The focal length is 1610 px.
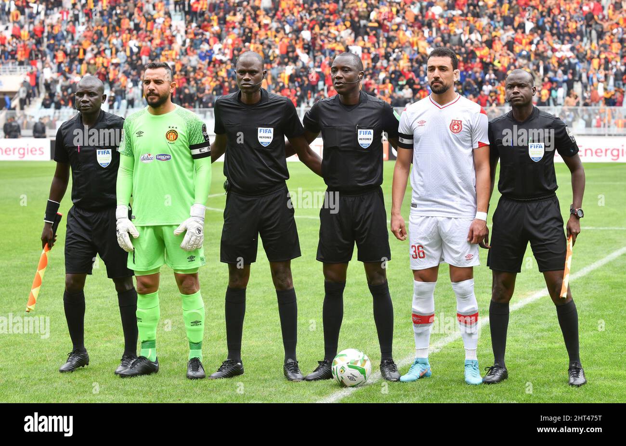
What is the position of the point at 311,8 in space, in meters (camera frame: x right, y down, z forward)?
(-0.05, -9.77, 73.56)

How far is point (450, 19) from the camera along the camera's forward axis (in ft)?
227

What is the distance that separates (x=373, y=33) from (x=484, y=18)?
4861 mm

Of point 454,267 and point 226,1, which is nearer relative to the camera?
point 454,267

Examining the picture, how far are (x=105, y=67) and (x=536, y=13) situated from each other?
19.2 metres

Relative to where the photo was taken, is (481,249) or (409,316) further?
(481,249)

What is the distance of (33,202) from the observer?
116ft

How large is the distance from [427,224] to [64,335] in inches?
181

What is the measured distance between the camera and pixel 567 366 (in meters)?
12.5

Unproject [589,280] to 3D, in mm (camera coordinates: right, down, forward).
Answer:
(3312, 687, 19344)

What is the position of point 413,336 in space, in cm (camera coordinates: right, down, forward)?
(91, 103, 1460)

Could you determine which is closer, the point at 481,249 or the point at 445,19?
the point at 481,249

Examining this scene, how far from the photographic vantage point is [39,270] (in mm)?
13430

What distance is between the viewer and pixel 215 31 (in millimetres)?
74812

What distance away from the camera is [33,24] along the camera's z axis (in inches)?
3073

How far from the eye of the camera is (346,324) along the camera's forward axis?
1560 centimetres

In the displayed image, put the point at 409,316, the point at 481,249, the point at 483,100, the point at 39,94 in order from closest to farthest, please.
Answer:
the point at 409,316
the point at 481,249
the point at 483,100
the point at 39,94

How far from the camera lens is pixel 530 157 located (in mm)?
11531

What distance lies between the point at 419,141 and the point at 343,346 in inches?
105

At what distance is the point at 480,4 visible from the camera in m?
70.5

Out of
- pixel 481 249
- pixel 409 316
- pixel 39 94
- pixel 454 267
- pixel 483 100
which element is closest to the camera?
pixel 454 267

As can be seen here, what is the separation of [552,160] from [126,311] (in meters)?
3.64

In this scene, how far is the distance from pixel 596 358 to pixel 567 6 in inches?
2283
